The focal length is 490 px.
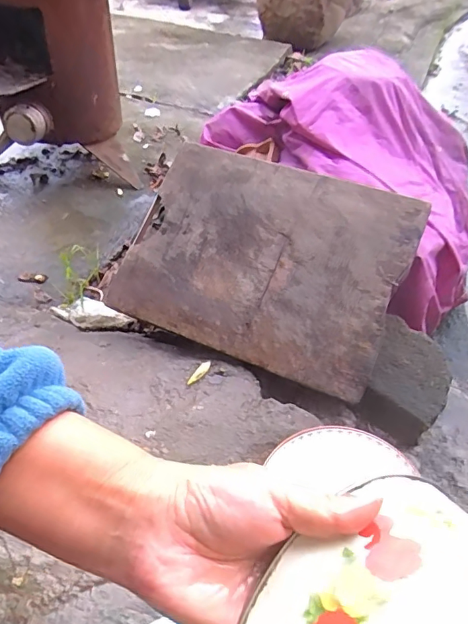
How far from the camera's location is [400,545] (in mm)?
222

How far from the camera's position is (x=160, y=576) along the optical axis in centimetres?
20.7

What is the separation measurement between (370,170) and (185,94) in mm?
1356

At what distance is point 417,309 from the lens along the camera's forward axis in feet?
2.327

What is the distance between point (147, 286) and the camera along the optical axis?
0.732 metres

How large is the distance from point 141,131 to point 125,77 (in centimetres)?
61.8

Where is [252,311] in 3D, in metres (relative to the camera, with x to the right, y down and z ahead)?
(0.025, 0.000, 0.680)

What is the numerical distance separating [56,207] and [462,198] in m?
0.963

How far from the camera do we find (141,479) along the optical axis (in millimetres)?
228

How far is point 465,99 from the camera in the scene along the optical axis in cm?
236.9

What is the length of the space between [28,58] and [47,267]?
540mm

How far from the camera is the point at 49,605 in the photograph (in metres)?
0.458

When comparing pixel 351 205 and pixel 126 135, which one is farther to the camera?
pixel 126 135

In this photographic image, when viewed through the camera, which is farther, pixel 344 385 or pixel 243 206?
pixel 243 206

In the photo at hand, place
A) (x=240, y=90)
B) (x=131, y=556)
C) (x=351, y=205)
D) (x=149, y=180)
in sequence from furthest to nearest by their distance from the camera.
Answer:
(x=240, y=90)
(x=149, y=180)
(x=351, y=205)
(x=131, y=556)

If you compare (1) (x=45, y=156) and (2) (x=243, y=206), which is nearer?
(2) (x=243, y=206)

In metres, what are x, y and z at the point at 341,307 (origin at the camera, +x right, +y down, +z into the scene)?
(0.143, -0.007, 0.650)

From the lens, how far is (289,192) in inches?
28.38

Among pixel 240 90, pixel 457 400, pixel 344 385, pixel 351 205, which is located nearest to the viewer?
pixel 344 385

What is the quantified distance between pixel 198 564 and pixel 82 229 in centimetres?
105.7

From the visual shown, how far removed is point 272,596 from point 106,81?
1320 mm

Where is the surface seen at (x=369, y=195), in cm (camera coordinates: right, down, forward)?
(19.3, -16.5, 69.3)

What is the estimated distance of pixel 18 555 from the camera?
479mm
